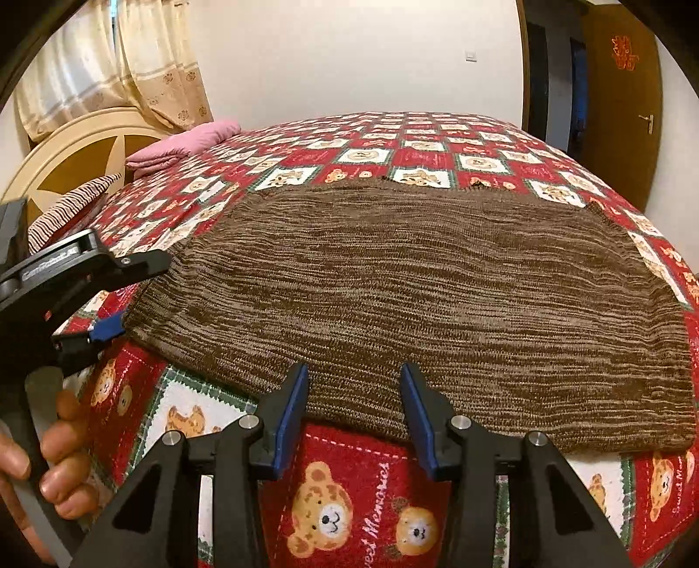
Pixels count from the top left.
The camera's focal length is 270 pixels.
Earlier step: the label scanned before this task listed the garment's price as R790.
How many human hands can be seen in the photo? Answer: One hand
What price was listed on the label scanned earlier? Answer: The label listed a price of R790.
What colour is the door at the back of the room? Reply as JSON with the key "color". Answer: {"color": "brown"}
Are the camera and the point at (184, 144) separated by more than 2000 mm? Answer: Nope
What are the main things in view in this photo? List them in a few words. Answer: Bed, patterned bedspread, brown cloth, pillows, headboard, curtains, door, gripper, hand
